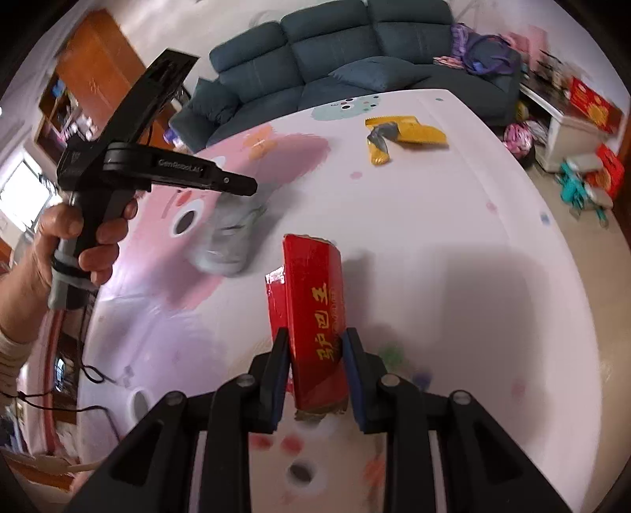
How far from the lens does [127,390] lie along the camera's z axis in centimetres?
18.9

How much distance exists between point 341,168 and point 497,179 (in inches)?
6.49

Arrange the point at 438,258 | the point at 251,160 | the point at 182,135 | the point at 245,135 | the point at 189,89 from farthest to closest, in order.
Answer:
the point at 189,89 > the point at 182,135 > the point at 245,135 > the point at 251,160 > the point at 438,258

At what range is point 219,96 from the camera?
3.823 ft

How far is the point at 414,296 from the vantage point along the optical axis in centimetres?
15.3

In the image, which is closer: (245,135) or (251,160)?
(251,160)

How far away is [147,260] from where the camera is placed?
0.942ft

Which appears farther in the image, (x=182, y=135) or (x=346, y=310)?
(x=182, y=135)

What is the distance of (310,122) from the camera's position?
0.322 meters

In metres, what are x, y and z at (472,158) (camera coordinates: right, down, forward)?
(0.163, -0.119, 0.195)

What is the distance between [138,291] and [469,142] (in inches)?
17.91

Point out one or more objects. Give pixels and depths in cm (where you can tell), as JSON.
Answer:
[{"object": "red carton", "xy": [316, 308], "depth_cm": 11.2}, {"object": "dark teal sofa", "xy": [355, 51]}]

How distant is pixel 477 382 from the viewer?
0.368ft

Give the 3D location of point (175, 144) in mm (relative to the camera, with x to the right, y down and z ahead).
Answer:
(-1211, -1095, 1602)

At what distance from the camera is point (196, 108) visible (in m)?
1.073

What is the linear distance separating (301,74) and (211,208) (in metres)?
1.569

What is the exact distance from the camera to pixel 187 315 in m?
0.209

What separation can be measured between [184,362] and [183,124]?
1.417 metres
